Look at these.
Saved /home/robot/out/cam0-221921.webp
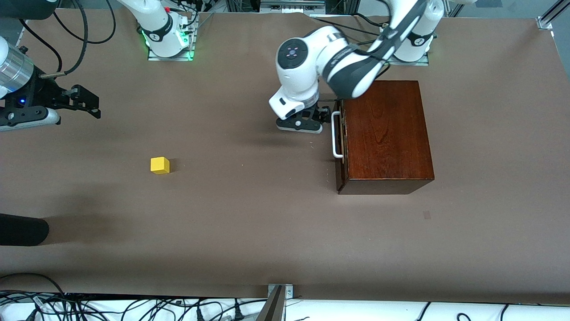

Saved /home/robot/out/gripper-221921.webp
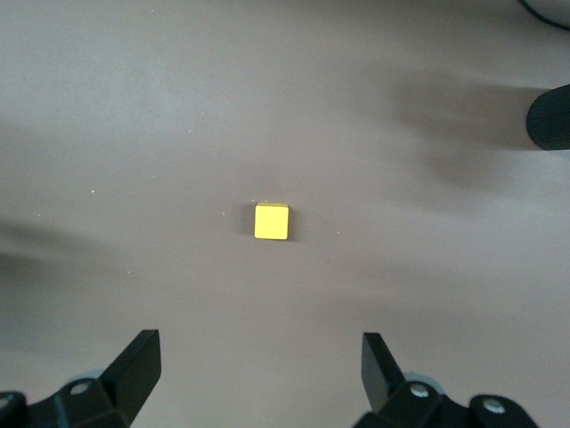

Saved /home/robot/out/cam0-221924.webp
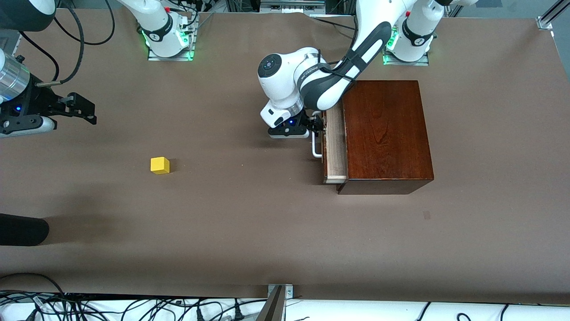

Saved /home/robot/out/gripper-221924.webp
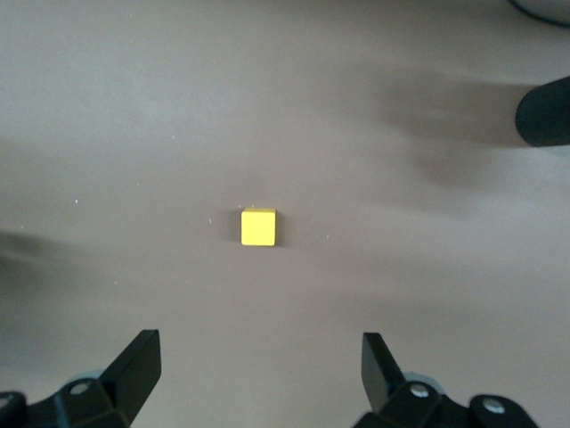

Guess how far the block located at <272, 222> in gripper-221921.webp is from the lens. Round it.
approximately 53 centimeters
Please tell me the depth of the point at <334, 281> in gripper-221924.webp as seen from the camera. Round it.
approximately 58 centimeters
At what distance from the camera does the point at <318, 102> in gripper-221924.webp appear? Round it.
approximately 54 centimeters
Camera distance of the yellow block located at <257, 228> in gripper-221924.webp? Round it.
approximately 52 centimeters
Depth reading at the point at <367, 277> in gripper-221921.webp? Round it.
approximately 59 centimeters
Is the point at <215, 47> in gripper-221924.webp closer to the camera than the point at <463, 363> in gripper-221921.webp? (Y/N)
Y
